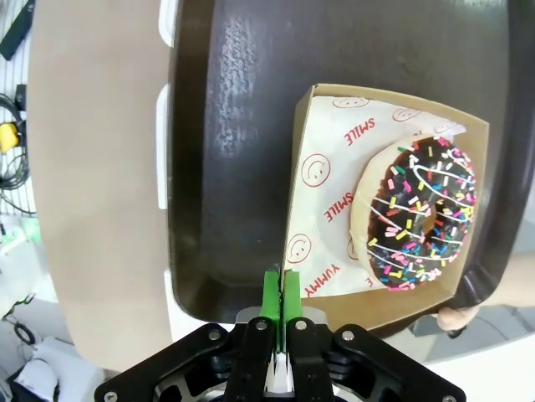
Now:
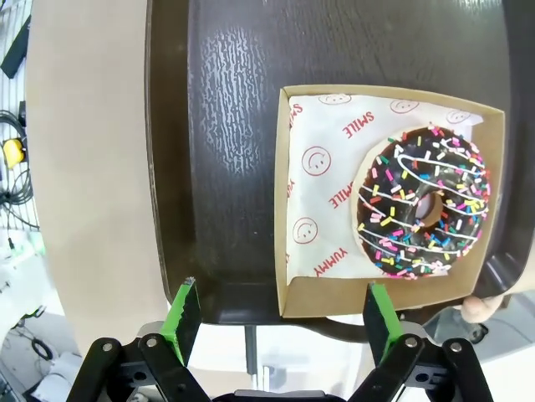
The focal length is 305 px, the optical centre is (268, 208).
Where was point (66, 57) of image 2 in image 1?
[71, 43]
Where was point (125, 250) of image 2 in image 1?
[125, 239]
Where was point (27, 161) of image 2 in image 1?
[21, 146]
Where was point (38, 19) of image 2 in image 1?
[43, 3]
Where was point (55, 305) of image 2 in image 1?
[47, 291]
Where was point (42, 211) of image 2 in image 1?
[39, 199]
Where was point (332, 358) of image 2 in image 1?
hidden
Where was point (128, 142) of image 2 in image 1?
[132, 133]
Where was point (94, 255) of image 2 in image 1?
[93, 243]
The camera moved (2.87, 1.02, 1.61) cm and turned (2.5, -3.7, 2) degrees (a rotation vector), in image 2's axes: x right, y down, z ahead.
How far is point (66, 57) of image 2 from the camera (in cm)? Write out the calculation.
In image 1: (71, 43)
Lens distortion: too large to triangulate
Estimated depth ≈ 35.3 cm
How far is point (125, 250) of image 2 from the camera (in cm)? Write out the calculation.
In image 1: (125, 239)
Lens distortion: too large to triangulate
Estimated depth ≈ 44.4 cm
